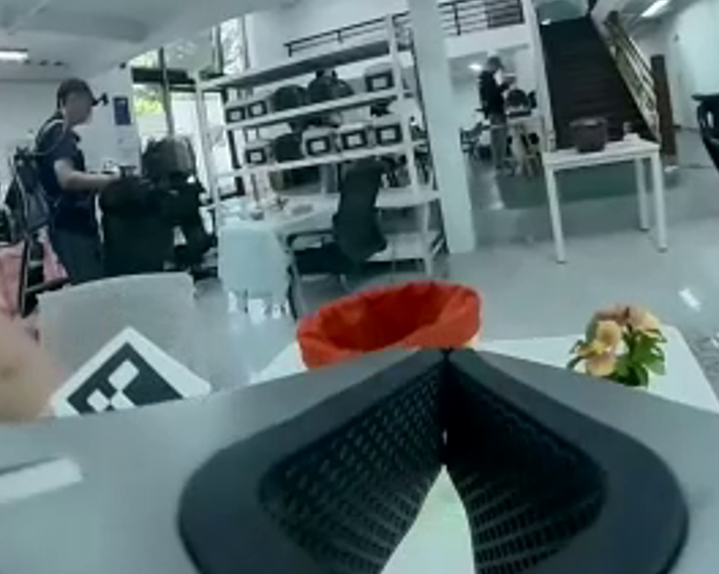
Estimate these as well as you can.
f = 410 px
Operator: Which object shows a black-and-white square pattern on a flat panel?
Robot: A fiducial marker
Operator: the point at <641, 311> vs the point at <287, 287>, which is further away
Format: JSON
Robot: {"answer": "point at <287, 287>"}
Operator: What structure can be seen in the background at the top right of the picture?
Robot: A staircase
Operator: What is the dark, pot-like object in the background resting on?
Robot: The dark, pot-like object is on a white table.
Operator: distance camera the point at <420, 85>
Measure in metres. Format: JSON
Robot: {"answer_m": 3.2}
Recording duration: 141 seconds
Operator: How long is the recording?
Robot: 141 seconds
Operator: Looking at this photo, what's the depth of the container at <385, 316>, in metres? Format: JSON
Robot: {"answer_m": 0.5}
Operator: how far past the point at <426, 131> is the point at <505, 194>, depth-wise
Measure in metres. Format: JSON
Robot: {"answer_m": 0.7}
